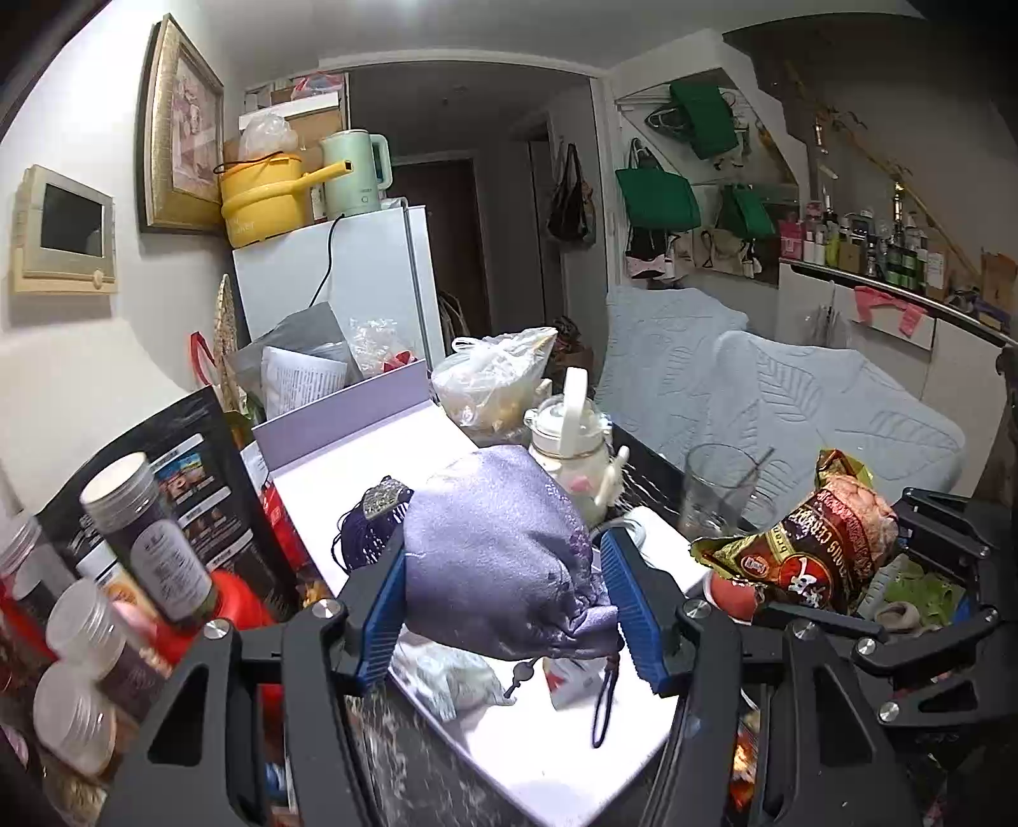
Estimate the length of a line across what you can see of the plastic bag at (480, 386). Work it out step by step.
Real span ≈ 14.4 cm
Edge pixels: (434, 389), (540, 383)
Span in the image = √((540 − 434)² + (389 − 383)²) = 106 px
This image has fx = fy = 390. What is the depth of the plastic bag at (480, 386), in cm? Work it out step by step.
Distance = focal length × real span ÷ span in the image = 390 × 14.4 ÷ 106 = 53.0 cm
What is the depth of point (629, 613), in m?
0.09
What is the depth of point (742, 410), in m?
0.53
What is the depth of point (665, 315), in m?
0.87
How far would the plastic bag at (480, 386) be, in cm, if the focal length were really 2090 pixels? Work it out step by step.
Distance = focal length × real span ÷ span in the image = 2090 × 14.4 ÷ 106 = 283.9 cm
